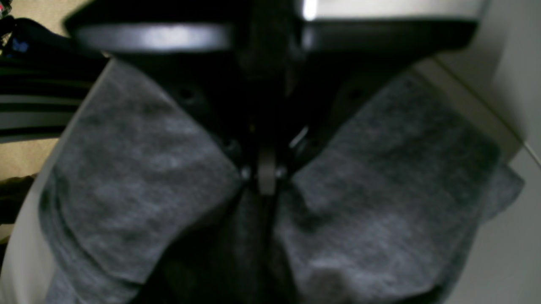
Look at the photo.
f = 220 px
Please tell me the depth of the spot at (479,259) as seen from the camera. Measure in meters.

0.106 m

Estimate how far the spot at (521,142) lies from the spot at (460,76) in the physical scene. Measure in meters.

0.043 m

So how far is the spot at (479,259) from the spot at (506,265)? Measure in meters.

0.015 m

